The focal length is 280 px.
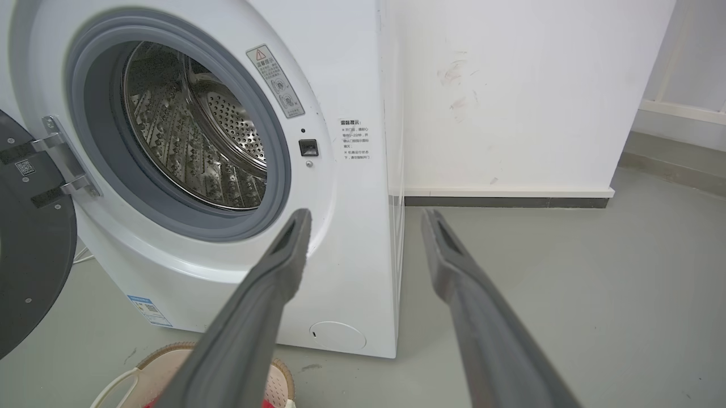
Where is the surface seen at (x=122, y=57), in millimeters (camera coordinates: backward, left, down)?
(-400, 353, -212)

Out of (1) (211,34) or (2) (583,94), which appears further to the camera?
(2) (583,94)

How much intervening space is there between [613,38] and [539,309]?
70.7 centimetres

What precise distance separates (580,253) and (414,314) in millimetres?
522

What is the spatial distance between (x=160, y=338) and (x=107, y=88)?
1.949ft

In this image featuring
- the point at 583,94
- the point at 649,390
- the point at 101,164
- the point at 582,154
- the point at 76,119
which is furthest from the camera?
the point at 582,154

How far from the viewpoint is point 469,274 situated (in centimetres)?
8.0

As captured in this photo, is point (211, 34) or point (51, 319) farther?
point (51, 319)

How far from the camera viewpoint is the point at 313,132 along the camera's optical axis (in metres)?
0.340

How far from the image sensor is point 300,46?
10.70 inches

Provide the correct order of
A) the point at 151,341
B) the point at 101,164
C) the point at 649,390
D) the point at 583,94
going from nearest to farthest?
the point at 101,164 < the point at 649,390 < the point at 151,341 < the point at 583,94

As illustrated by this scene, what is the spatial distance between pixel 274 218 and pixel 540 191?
892 millimetres

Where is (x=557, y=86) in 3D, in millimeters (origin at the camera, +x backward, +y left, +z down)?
(-761, -548, -317)

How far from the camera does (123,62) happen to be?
16.26 inches

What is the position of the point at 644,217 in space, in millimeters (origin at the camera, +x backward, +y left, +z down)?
(-867, -920, 56)

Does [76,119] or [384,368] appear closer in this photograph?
[76,119]

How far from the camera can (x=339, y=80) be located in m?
0.284

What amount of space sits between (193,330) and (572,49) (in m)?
1.186

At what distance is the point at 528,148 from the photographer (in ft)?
2.837

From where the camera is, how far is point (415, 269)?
31.57 inches

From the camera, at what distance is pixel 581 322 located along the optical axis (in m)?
0.611

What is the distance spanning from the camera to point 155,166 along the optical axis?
1.729 feet

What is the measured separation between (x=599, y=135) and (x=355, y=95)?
88.6 cm
